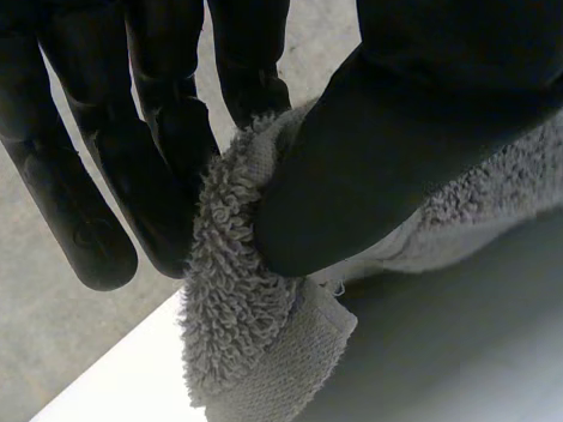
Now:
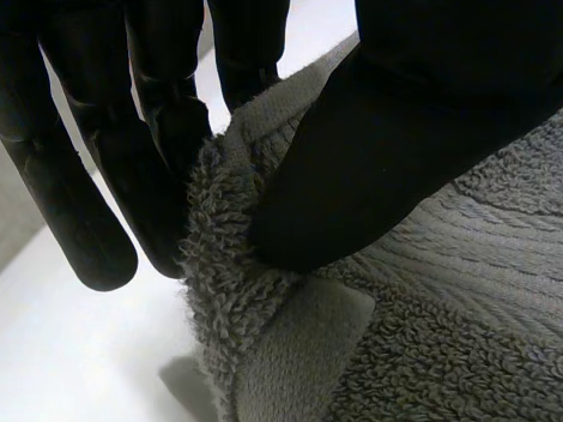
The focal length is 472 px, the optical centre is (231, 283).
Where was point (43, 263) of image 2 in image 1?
[175, 320]
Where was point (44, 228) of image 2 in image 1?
[178, 291]
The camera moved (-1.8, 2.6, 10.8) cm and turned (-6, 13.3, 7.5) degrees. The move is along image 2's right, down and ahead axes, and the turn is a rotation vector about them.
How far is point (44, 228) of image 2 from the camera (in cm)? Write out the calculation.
Match in image 1: (178, 291)
Lens distortion: small
With the camera's turn undone = (178, 291) rotated by (6, -13.3, -7.5) degrees = (60, 255)
Parallax in y = 255 - 228 = 27 px
Pixels from centre = 255 - 283 = -28 px
Depth = (focal length * move down - pixels from centre * move ahead) / parallax = (472 * 2.6 - (-28) * 10.8) / 27 = (1227.2 - (-302.4)) / 27 = 1529.6 / 27 = 56.7 cm
